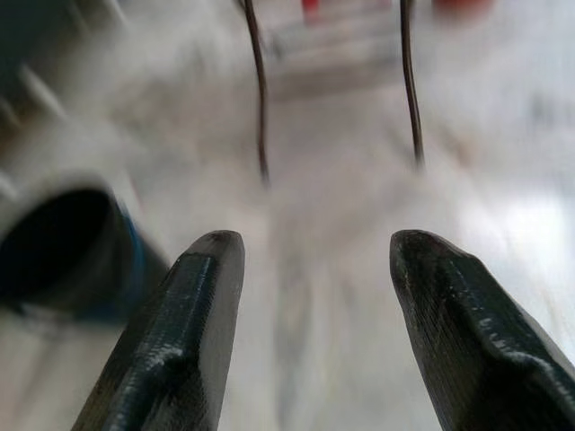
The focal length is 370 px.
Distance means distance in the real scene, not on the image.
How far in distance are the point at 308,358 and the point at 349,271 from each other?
8.15 inches

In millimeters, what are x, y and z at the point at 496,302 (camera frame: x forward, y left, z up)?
(61, -35, -15)

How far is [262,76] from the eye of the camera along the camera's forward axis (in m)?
0.971

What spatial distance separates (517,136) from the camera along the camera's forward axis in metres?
0.901

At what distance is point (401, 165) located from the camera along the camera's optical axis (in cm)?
93.2

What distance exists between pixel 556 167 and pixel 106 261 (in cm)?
104.5

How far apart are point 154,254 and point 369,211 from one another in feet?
1.729

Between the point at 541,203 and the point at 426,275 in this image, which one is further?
the point at 541,203

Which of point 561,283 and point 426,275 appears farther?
point 561,283

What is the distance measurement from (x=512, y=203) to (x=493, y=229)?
0.272 ft

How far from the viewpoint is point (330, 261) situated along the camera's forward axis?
2.774 ft

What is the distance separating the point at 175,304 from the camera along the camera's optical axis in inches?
2.42

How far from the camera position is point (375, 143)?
0.988m

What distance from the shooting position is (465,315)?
6.0 cm

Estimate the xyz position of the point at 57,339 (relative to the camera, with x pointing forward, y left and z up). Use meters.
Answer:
(0.926, 0.591, -0.320)

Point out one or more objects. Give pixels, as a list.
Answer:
- bin (62, 243)

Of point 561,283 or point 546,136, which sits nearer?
point 561,283

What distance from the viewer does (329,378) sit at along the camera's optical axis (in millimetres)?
722
